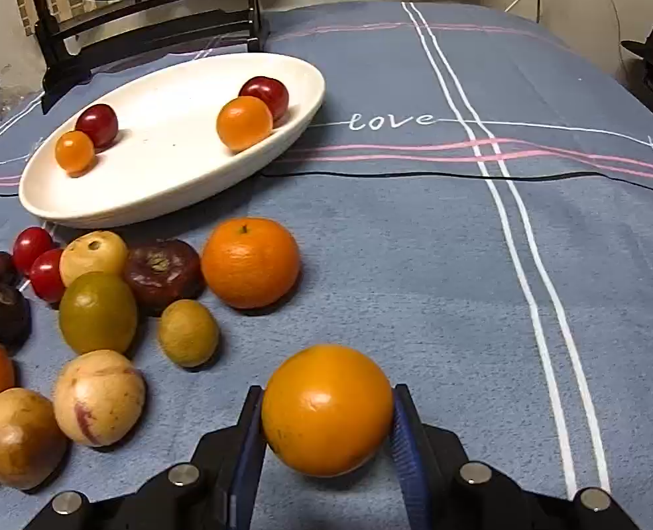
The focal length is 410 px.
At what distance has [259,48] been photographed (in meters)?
0.47

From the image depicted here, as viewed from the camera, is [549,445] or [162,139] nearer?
[549,445]

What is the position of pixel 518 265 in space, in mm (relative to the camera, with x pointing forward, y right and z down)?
(185, 94, -1)

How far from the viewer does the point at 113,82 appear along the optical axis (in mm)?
475

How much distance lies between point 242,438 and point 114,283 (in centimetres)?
10.8

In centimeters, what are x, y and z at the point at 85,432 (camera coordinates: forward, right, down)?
(12.5, -9.1, 6.1)

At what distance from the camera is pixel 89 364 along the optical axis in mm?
137

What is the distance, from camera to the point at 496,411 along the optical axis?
5.35 inches

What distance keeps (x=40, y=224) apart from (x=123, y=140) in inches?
4.38

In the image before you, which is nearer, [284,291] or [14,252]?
[284,291]

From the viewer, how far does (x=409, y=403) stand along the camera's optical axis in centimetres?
10.6

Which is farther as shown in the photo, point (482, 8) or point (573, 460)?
point (482, 8)

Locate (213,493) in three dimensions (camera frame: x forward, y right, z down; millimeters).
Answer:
(71, -23, 46)

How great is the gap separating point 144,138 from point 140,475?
11.12 inches

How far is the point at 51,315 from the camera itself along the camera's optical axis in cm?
19.5

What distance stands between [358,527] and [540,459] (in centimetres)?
6.9

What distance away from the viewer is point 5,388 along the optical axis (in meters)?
0.15

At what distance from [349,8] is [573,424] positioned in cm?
66.6

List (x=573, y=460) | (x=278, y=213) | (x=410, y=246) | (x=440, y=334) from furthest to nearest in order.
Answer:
(x=278, y=213), (x=410, y=246), (x=440, y=334), (x=573, y=460)

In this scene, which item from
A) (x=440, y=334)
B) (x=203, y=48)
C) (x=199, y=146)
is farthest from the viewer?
(x=203, y=48)

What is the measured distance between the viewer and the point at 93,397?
0.13m

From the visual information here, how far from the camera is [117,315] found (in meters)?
0.16

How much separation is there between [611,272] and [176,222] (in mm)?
247
